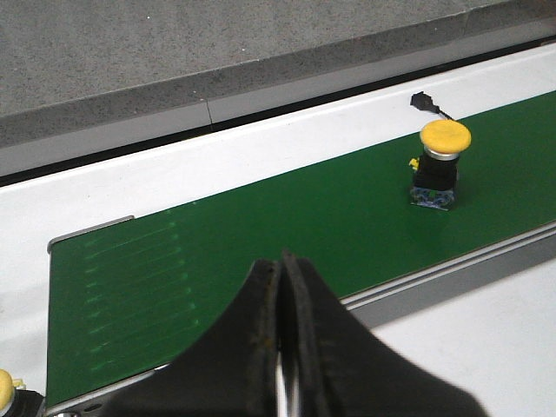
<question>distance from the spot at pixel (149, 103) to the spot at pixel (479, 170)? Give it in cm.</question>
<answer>37.9</answer>
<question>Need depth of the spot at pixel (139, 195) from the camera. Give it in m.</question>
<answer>0.518</answer>
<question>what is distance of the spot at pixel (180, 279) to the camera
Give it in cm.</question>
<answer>35.1</answer>
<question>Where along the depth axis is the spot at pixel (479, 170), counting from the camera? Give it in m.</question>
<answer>0.406</answer>
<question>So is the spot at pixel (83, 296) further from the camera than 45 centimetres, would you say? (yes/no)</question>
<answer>No</answer>
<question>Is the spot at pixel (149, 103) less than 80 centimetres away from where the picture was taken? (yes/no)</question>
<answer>Yes</answer>
